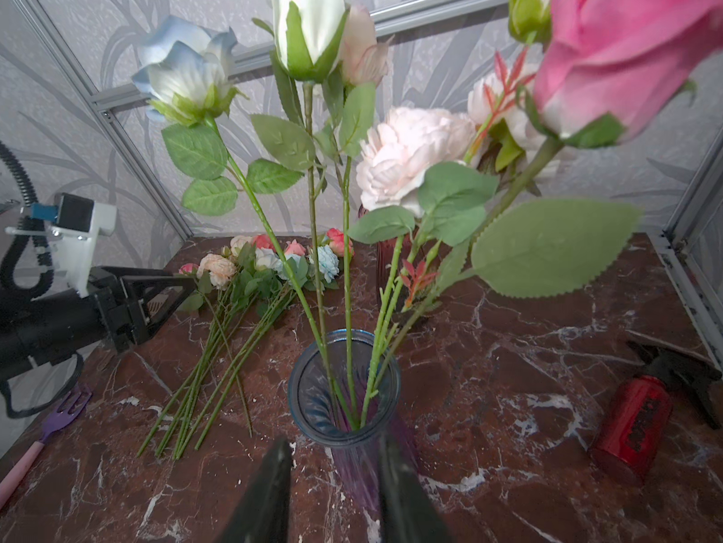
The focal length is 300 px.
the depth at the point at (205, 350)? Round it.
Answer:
58 cm
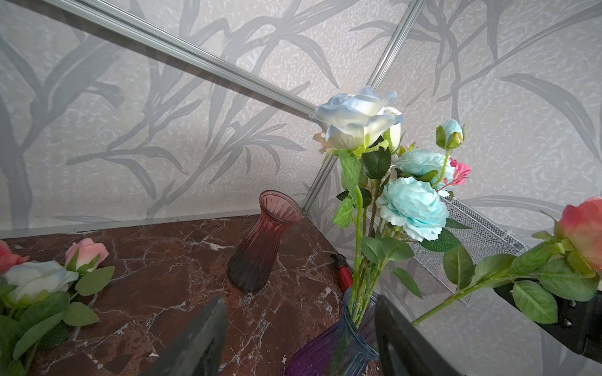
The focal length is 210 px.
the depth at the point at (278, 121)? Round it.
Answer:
64 cm
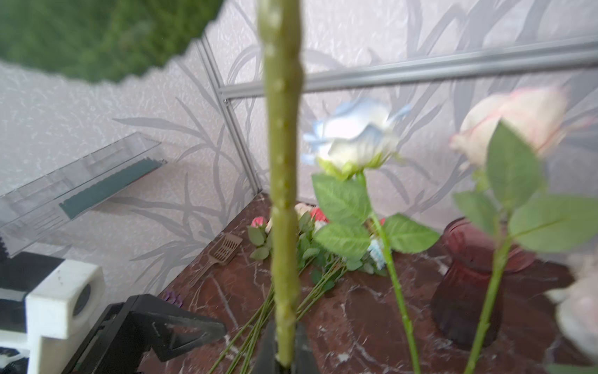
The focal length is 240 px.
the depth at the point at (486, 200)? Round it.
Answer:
21 cm
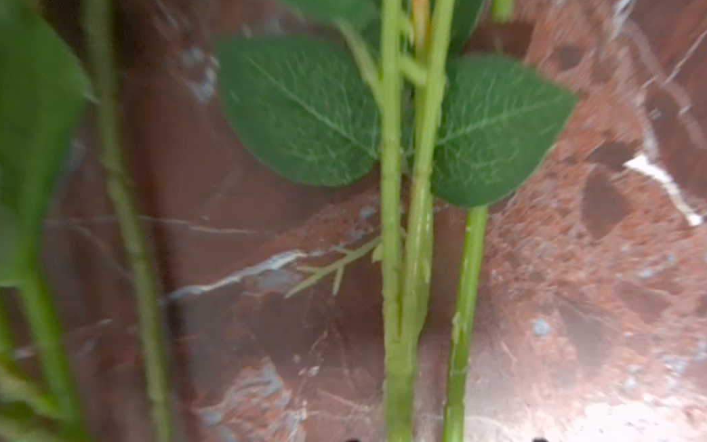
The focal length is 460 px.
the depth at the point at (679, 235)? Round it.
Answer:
11 cm
